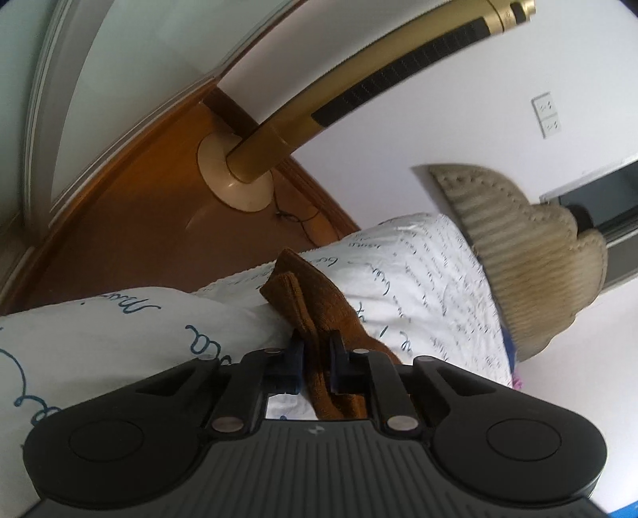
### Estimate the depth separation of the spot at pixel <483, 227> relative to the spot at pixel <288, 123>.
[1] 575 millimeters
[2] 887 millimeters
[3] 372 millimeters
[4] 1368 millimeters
3

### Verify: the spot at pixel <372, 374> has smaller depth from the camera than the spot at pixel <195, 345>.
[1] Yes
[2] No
1

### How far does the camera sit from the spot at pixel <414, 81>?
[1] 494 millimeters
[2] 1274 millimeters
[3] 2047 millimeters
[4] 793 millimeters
4

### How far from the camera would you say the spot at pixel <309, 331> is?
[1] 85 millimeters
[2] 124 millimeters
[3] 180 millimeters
2

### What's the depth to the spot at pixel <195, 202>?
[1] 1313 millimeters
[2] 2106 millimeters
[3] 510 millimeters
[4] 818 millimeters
4

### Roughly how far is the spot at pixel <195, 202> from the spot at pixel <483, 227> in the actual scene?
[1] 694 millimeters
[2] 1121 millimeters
2

